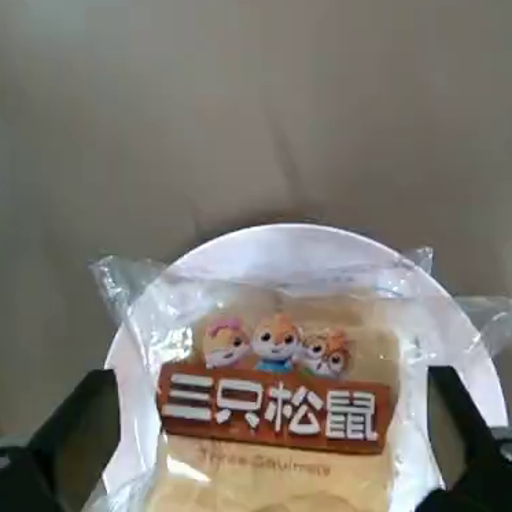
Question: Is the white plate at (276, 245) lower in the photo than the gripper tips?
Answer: No.

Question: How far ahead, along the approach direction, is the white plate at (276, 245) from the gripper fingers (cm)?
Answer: Roughly 9.6 centimetres ahead of the tips.

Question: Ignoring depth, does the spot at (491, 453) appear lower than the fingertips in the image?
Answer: Yes.

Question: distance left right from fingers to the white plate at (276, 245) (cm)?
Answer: 0.6 centimetres to the left to line up with the white plate at (276, 245).

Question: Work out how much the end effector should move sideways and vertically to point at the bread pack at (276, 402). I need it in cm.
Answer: 0.1 centimetres to the left and 1.3 centimetres down should do it.

